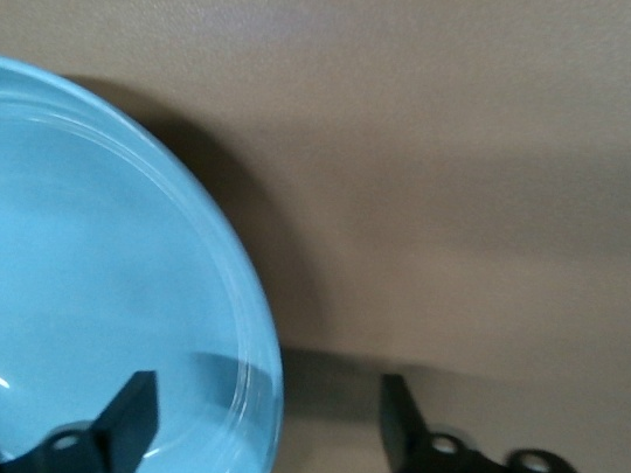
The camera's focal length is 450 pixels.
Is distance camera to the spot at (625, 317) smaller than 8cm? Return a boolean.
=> false
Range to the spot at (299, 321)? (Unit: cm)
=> about 15.5cm
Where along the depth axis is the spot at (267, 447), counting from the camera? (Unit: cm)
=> about 14.7cm
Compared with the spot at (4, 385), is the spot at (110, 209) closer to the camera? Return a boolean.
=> true
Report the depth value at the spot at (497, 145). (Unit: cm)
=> about 12.8cm
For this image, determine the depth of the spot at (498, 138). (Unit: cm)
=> about 12.8cm
